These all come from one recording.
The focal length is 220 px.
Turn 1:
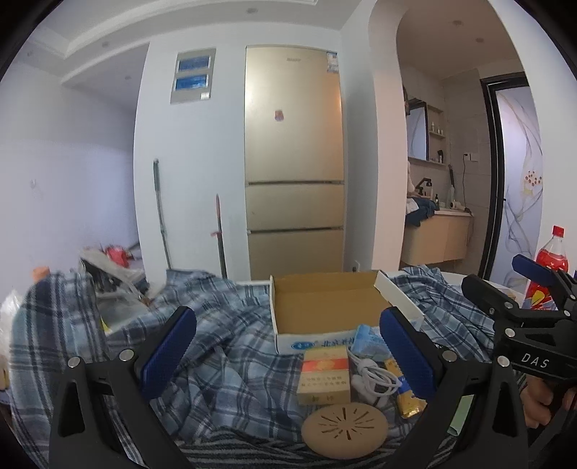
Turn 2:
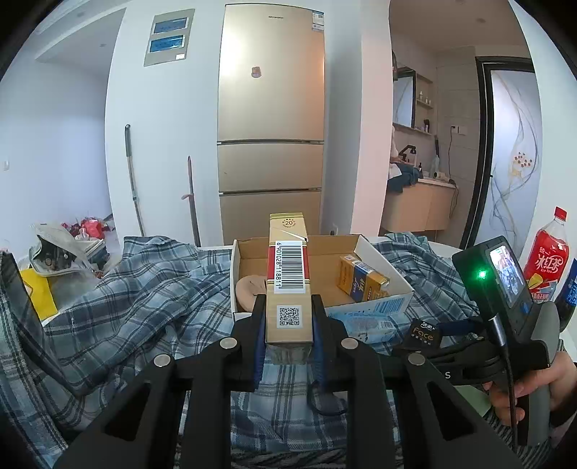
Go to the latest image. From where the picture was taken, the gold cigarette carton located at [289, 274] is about 0.116 m away.
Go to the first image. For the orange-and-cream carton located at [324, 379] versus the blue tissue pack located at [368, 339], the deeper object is the blue tissue pack.
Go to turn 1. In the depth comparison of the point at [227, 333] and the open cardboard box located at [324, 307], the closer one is the point at [227, 333].
